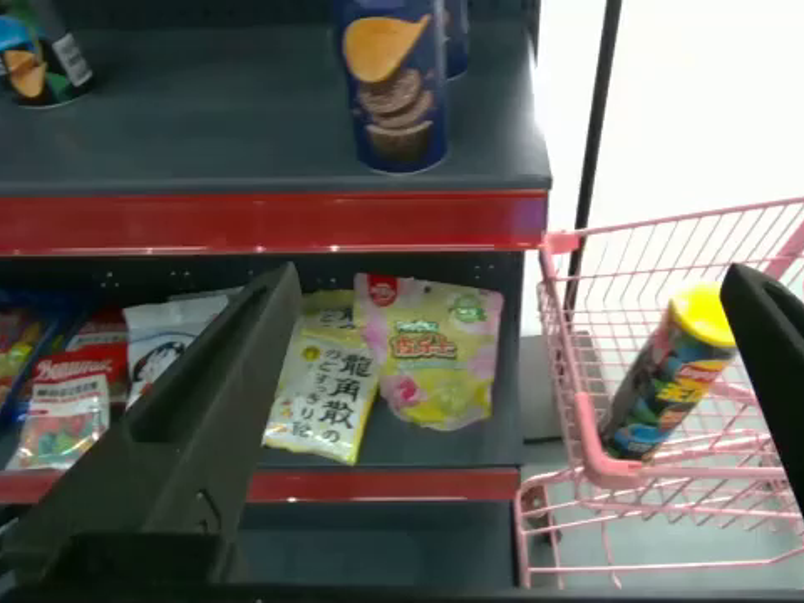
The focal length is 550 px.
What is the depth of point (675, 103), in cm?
243.4
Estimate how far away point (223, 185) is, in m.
0.367
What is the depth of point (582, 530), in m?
1.111
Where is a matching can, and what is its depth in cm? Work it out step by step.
Location: (674, 376)
Opposite edges: (639, 354), (707, 393)
Size in the image = √((707 - 639)² + (393 - 354)²) = 78 px
Actual size ≈ 6.5 cm
Distance from the camera = focal length · actual size / size in the image = 550 · 6.5 / 78 = 45.8 cm
